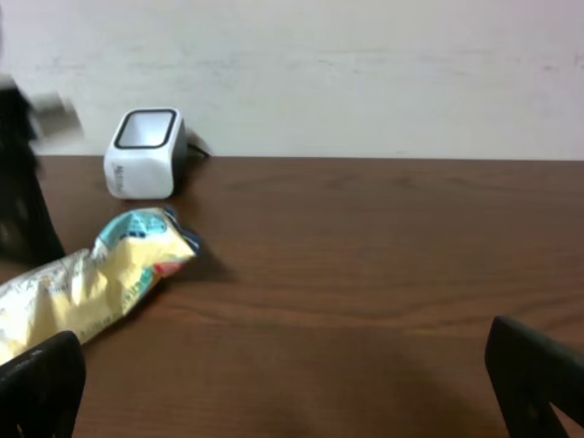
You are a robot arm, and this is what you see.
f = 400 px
(1) How much more forward travel do the fingers need to be level with the bag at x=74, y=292? I need it in m. Number only.
Solution: 0.171
(2) How much more forward travel do the fingers need to be level with the scanner? I need it in m. Number only.
Solution: 0.402
(3) left/right distance from the fingertips to the scanner
I need it in m. Number only. Use signs: + is left.
Solution: +0.165
